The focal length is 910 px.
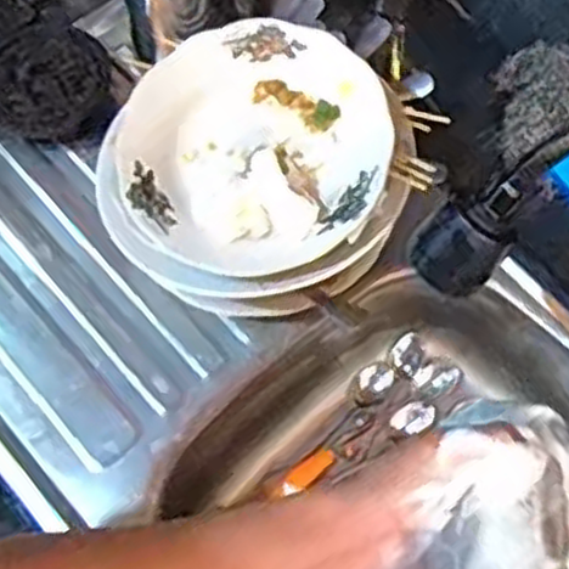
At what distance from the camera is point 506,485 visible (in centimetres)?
46.0

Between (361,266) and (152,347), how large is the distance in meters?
0.17

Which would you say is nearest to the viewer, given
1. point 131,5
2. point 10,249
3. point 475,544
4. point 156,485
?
point 475,544

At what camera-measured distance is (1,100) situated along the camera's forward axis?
765 millimetres

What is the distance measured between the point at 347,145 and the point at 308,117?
1.55 inches

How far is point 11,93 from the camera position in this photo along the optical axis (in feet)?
2.52

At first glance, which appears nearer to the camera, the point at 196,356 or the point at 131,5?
the point at 196,356

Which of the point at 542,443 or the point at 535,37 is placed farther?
the point at 535,37

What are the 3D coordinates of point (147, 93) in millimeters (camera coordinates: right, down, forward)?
(-95, -134, 649)

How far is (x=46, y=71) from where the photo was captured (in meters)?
0.77

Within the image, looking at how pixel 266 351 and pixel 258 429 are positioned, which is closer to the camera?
pixel 266 351

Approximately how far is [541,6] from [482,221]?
32.3 cm

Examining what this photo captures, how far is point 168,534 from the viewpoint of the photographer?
1.531 ft

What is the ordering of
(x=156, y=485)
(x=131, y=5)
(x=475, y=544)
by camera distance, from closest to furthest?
(x=475, y=544)
(x=156, y=485)
(x=131, y=5)

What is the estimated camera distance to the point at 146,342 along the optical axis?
2.275ft

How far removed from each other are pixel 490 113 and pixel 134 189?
0.32 meters

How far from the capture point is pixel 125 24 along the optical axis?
80.7cm

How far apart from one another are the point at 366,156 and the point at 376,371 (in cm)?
23.9

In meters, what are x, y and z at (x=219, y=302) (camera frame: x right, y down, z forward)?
(-0.044, 0.012, 0.629)

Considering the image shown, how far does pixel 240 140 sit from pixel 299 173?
5.3 cm

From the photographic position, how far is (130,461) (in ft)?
2.15

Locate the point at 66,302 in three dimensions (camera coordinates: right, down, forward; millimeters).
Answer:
(-164, 13, 707)

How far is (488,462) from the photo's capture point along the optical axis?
467mm
